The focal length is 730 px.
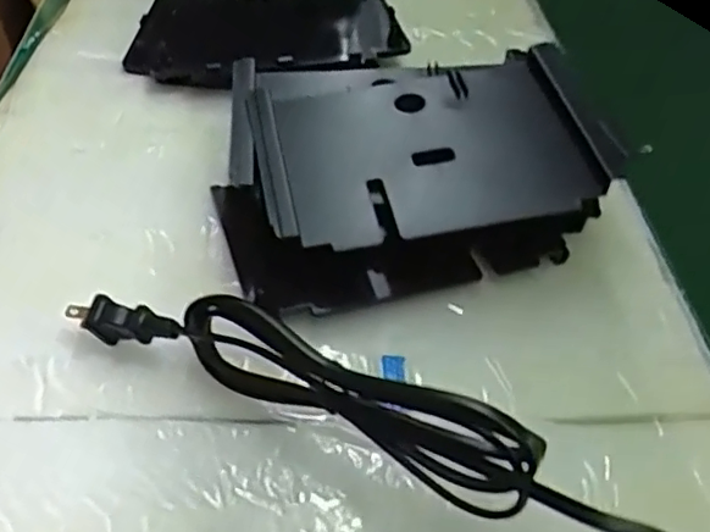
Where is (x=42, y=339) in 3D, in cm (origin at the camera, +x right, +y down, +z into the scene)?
(-15.5, 3.7, 36.1)

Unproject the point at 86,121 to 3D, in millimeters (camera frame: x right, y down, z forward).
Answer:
(-187, -101, 506)

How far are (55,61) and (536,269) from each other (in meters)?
0.403

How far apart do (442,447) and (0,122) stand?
1.238 feet

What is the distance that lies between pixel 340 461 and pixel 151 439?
0.086 m

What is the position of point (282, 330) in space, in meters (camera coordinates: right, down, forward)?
(-0.032, 0.028, 0.316)

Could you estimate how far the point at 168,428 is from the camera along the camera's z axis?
332 millimetres

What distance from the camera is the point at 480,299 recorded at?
1.302 ft

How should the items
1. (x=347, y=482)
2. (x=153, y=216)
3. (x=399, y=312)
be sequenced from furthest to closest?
(x=153, y=216) → (x=399, y=312) → (x=347, y=482)

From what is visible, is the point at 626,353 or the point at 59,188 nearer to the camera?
the point at 626,353

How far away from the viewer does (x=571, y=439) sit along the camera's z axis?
1.116ft

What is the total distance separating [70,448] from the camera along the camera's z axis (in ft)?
1.080

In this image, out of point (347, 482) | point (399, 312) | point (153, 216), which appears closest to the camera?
point (347, 482)

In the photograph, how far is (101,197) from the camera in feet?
1.476

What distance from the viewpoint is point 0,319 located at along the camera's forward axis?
374 mm

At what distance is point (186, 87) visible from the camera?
51.9cm

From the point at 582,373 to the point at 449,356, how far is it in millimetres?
67

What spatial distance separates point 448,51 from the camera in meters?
0.603

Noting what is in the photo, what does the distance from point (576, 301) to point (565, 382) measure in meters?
0.061

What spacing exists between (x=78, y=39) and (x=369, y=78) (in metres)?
0.268

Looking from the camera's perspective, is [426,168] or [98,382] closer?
[98,382]

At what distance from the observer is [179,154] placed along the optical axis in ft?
1.523

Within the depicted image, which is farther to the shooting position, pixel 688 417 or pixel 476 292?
pixel 476 292
